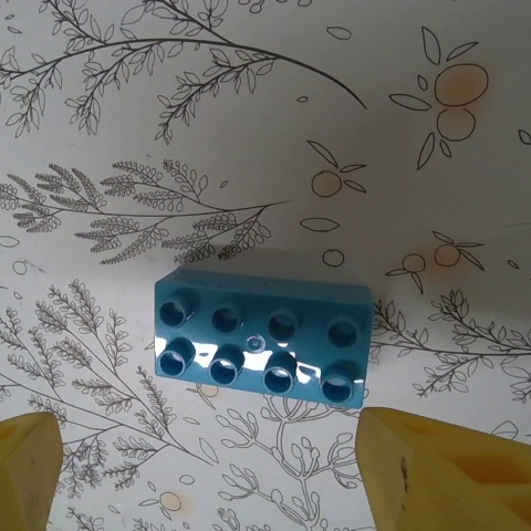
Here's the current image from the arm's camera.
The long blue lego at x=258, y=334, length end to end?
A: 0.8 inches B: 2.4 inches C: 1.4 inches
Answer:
B
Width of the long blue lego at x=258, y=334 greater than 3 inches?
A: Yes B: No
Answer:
B
